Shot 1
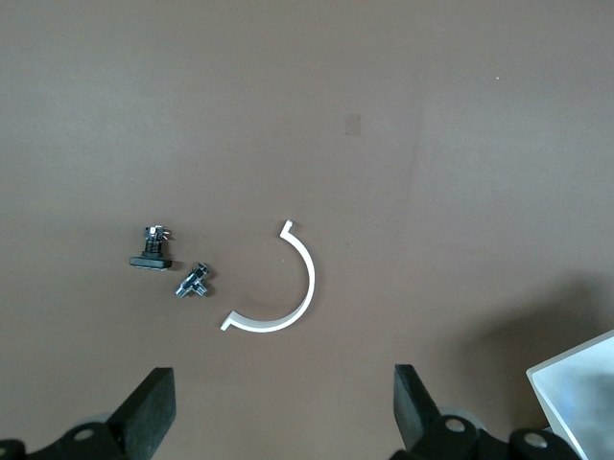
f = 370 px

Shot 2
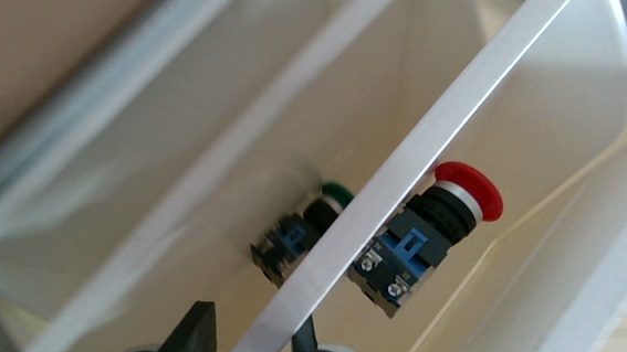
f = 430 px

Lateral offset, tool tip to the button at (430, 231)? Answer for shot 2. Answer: Lining my fingers up with the button at (430, 231) takes a sideways move of 85 mm right.
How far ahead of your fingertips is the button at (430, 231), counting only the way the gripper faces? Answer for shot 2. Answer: For the fingertips to be even with the button at (430, 231), the arm must advance 46 mm.
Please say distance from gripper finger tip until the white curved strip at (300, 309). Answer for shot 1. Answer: The gap between the jaw tips and the white curved strip at (300, 309) is about 397 mm.
